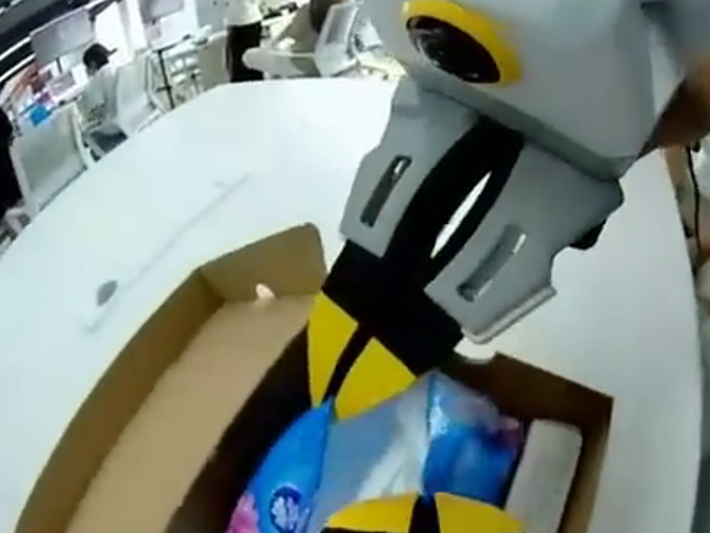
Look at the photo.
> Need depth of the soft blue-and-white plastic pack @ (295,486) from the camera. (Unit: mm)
122 mm
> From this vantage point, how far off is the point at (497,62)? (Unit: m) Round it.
0.07 m
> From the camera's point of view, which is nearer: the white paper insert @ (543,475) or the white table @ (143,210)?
the white paper insert
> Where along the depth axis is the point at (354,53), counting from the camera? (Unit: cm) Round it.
227 cm
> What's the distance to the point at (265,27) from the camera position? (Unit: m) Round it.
3.03 m
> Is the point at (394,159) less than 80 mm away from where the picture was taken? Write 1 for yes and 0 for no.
0
